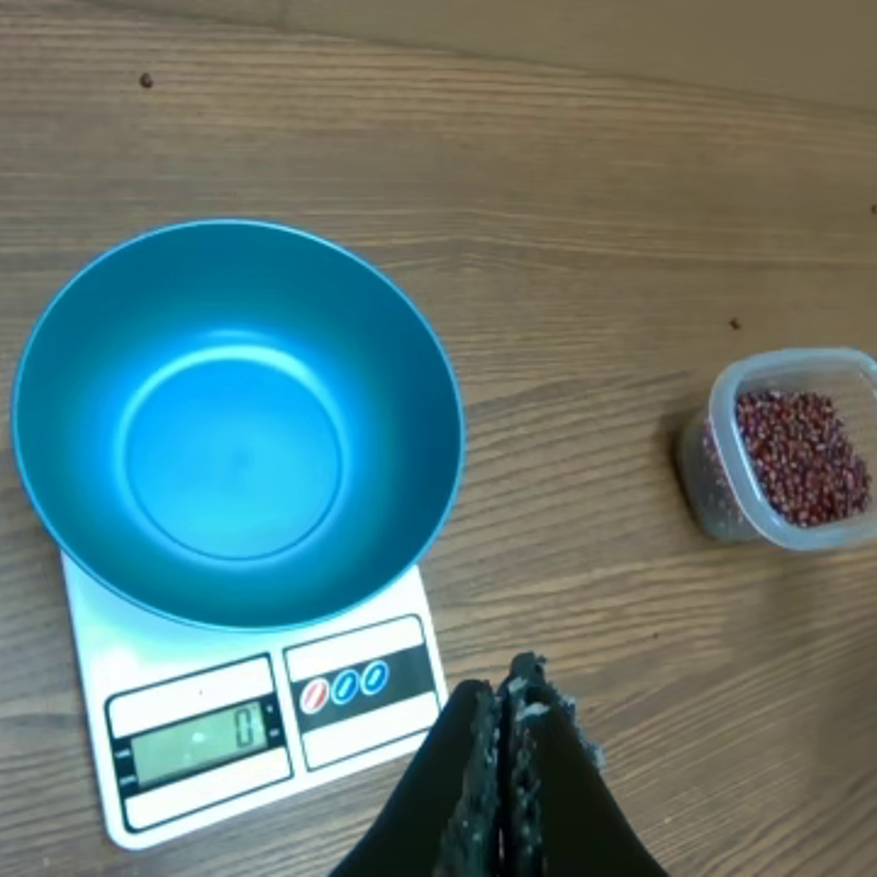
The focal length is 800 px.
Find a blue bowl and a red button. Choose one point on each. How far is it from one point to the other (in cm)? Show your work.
Blue bowl: pixel (242, 422), depth ≈ 36.3 cm
Red button: pixel (317, 693), depth ≈ 35.8 cm
Gap across the image ≈ 12.8 cm
Depth gap = 36.3 − 35.8 = 0.5 cm
Distance = √(gap across the image² + depth gap²) = √(12.8² + 0.5²) = 12.8 cm
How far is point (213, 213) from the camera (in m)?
0.434
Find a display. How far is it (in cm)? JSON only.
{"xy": [213, 739], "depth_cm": 33.4}
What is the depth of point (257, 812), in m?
0.348
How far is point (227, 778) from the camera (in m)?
0.333
